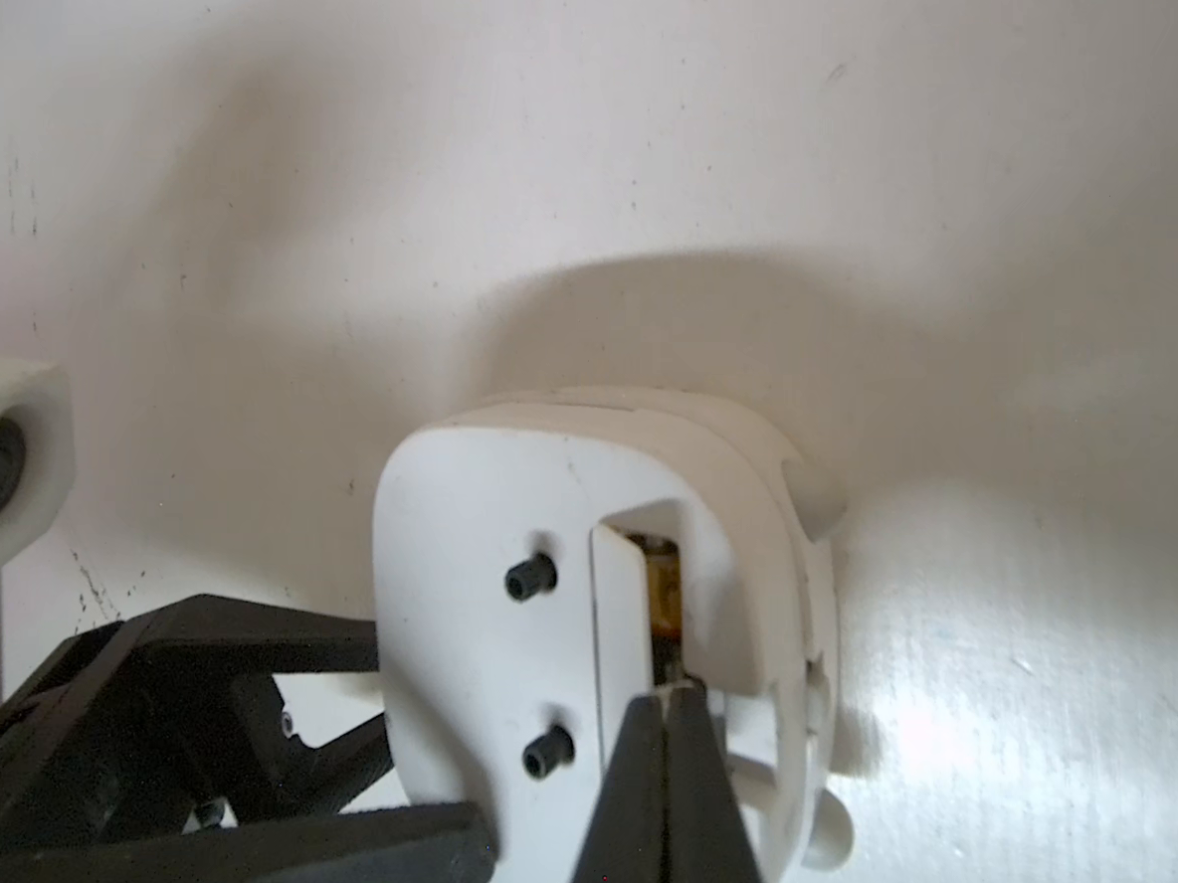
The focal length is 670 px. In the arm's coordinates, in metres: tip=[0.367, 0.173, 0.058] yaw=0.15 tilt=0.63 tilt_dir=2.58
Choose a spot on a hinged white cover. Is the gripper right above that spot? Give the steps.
Hinged white cover: at (620, 626)
Where the gripper would land: (768, 607)
Error right in the image ≈ -0.011 m
Error up in the image ≈ 0.010 m (measured parallel to the ground, though from here the point appears below the landing spot)
Image right, in the arm's axes = (cos(yaw), sin(yaw)) = (cos(0.15), sin(0.15)) = (0.989, 0.149)
Image up, in the arm's axes = (-sin(yaw), cos(yaw)) = (-0.149, 0.989)
Move = error right * image right + error up * image up = -0.011 * (0.989, 0.149) + 0.010 * (-0.149, 0.989) = (-0.012, 0.008) m
Goal = tip + move = (0.367, 0.173) + (-0.012, 0.008) = (0.355, 0.181) m
Length of the move = sqrt((-0.012)^2 + 0.008^2) = 0.014 m
Lined up (within 0.02 m)? 0.014 < 0.02, so yes
